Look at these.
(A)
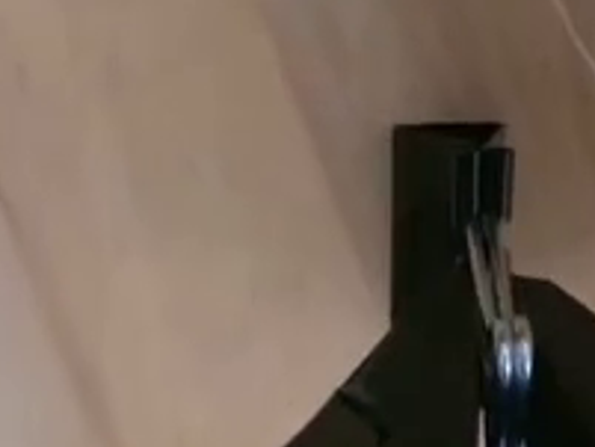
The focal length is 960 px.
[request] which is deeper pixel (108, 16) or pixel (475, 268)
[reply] pixel (108, 16)
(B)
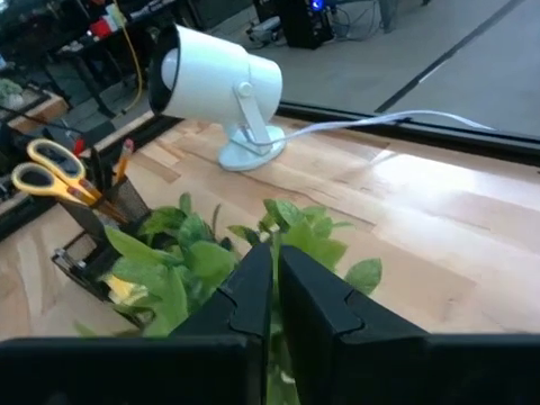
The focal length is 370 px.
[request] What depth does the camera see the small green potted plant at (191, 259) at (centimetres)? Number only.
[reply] 15
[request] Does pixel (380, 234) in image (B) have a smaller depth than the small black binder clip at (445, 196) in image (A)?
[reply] nope
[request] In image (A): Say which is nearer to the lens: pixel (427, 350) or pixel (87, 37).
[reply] pixel (427, 350)
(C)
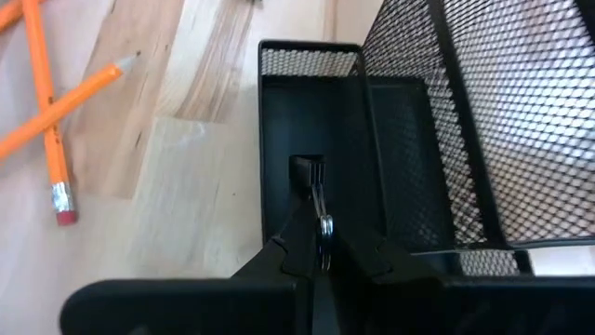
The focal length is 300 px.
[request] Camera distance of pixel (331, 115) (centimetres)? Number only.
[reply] 18
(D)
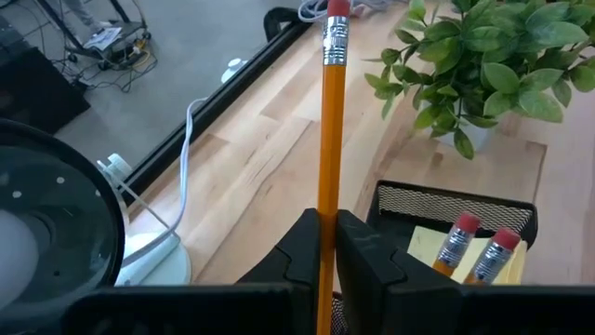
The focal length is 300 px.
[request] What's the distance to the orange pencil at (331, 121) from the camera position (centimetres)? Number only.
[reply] 9
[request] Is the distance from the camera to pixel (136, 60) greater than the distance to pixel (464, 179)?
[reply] yep
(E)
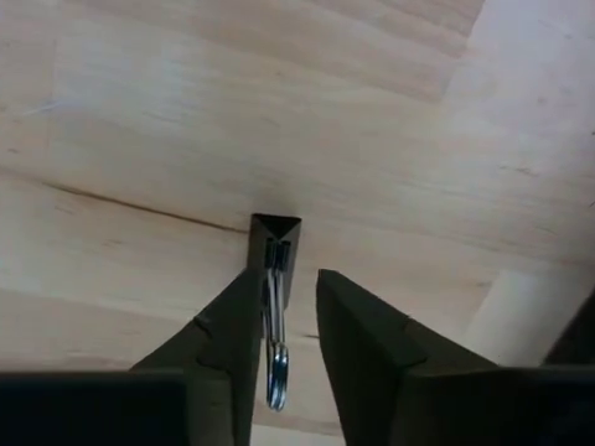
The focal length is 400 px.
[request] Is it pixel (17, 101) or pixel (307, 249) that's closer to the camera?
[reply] pixel (17, 101)
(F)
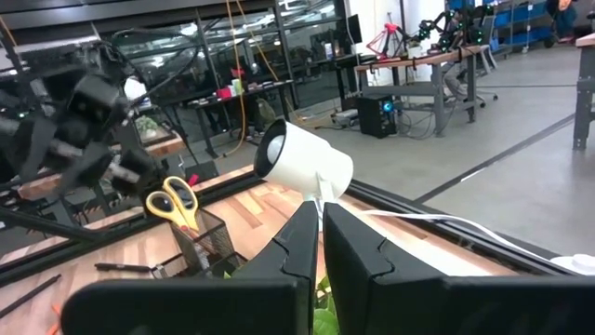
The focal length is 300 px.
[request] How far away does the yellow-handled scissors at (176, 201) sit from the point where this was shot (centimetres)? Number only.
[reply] 48
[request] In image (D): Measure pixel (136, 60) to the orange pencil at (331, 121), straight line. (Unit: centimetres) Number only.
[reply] 282
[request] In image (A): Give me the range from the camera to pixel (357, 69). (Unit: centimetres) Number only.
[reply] 13
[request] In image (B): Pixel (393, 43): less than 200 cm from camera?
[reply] nope
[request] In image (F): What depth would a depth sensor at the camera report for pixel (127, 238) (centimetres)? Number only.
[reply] 67
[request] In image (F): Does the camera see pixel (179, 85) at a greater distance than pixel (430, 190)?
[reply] yep
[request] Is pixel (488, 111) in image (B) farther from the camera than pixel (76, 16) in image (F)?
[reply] nope
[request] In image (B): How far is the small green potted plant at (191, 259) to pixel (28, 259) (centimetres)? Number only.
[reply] 50
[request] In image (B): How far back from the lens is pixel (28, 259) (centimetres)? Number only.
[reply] 52
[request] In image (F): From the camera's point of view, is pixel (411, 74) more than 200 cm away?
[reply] yep
